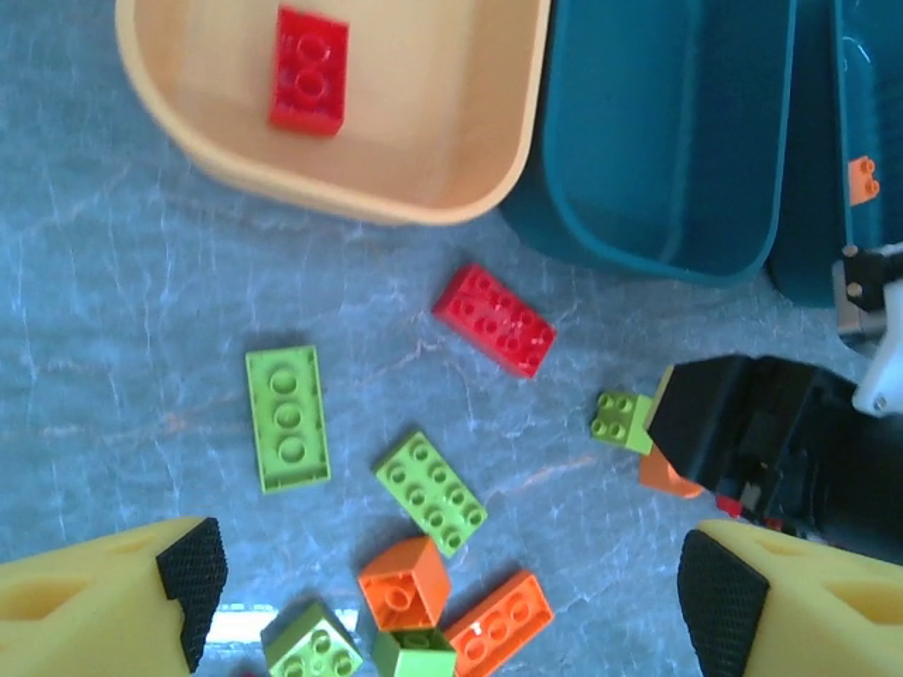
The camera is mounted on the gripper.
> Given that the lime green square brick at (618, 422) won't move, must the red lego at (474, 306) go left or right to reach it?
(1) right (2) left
1
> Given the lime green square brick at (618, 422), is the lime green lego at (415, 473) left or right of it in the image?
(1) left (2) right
1
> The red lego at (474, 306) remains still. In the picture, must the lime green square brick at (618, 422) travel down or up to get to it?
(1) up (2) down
1
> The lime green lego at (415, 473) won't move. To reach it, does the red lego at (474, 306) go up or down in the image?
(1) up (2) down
2
